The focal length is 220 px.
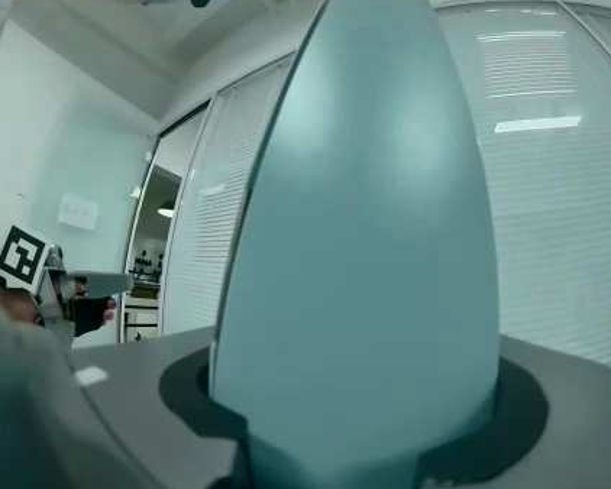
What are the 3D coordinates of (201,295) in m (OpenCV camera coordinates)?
(-0.449, 0.226, 0.937)

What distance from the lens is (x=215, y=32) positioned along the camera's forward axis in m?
1.590

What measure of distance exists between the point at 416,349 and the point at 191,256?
1132 mm

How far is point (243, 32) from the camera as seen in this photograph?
4.740 ft

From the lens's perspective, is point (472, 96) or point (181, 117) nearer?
point (472, 96)

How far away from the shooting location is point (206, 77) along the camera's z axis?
152.9cm

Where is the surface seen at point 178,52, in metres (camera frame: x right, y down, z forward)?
(-1.537, -2.034, 1.789)

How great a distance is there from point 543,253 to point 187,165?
1.671 m

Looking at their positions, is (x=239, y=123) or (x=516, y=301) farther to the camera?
(x=239, y=123)

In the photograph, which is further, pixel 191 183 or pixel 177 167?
pixel 177 167

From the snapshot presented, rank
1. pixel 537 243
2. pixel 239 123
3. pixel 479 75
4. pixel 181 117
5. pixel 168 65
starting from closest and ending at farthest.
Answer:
pixel 537 243 → pixel 479 75 → pixel 239 123 → pixel 181 117 → pixel 168 65

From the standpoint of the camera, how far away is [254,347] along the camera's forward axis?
63 millimetres

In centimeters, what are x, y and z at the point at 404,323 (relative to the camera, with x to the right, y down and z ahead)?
(2.8, 2.4, 5.9)

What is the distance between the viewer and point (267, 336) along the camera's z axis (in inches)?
2.48

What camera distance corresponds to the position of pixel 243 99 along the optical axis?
45.64 inches

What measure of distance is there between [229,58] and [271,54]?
1.950 feet

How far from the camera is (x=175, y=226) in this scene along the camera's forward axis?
116.8cm

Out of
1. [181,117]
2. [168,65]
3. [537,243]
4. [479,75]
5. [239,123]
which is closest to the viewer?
[537,243]

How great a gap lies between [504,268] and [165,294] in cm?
139.9

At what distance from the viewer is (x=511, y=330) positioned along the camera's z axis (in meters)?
0.362

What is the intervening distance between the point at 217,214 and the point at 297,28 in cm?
130.7

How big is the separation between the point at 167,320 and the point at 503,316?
1347 millimetres

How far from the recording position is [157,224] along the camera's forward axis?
4098mm
